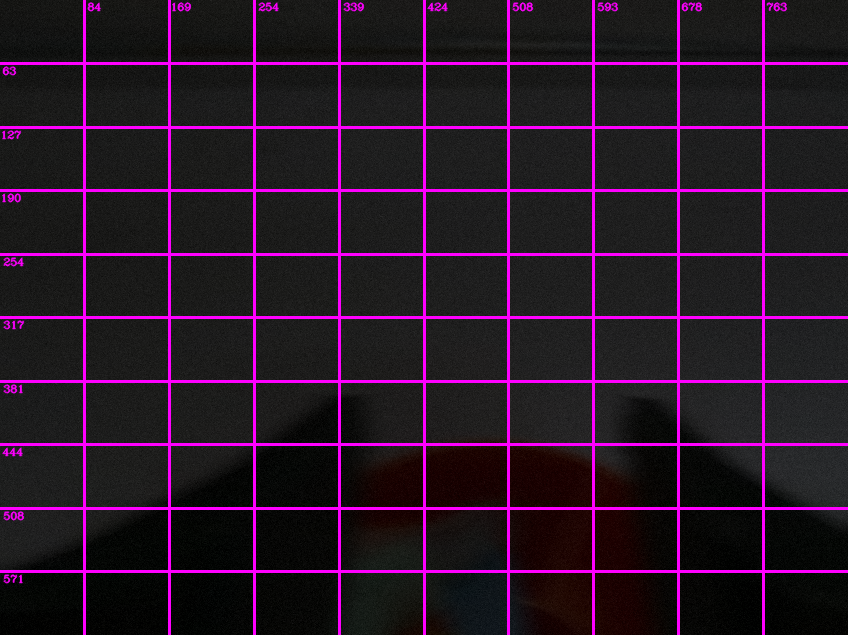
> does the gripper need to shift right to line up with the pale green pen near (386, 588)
no
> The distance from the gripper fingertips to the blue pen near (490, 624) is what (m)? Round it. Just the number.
0.07
